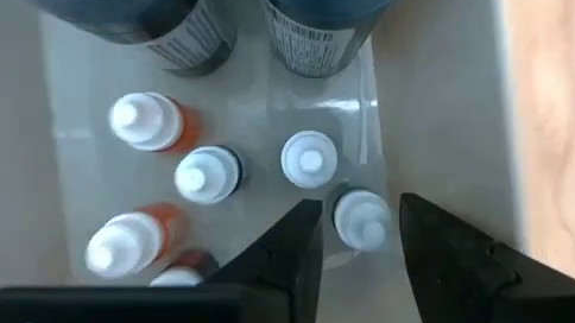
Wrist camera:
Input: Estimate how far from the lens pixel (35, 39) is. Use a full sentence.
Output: In camera coordinates, pixel (35, 39) has a depth of 0.148 m.
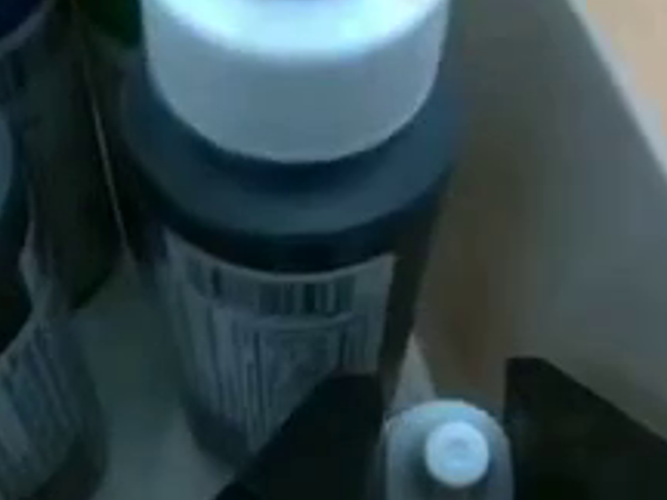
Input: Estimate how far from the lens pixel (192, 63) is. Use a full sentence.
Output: In camera coordinates, pixel (192, 63) has a depth of 0.081 m.
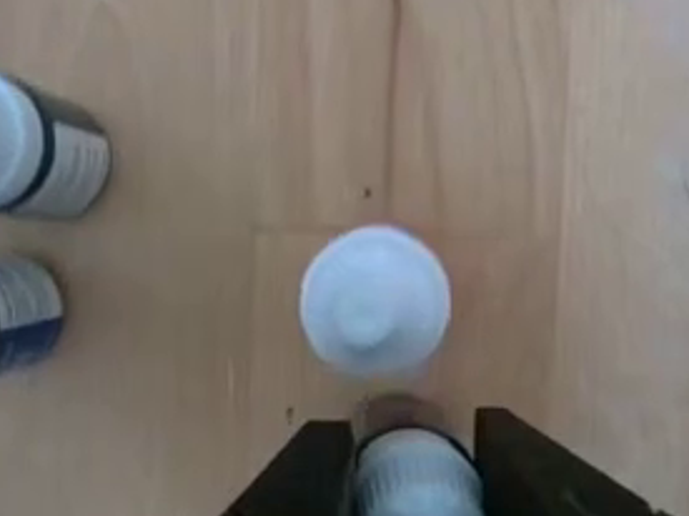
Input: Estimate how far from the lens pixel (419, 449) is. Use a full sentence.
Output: In camera coordinates, pixel (419, 449) has a depth of 0.093 m.
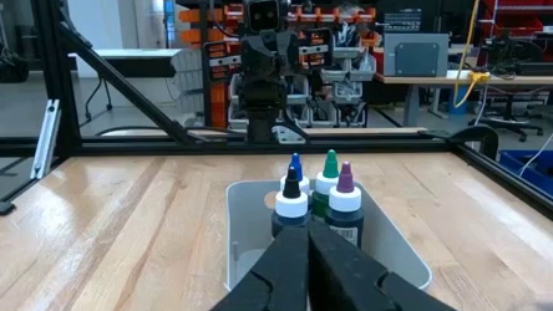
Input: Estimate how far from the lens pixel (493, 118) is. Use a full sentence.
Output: In camera coordinates, pixel (493, 118) has a depth of 3.692 m.
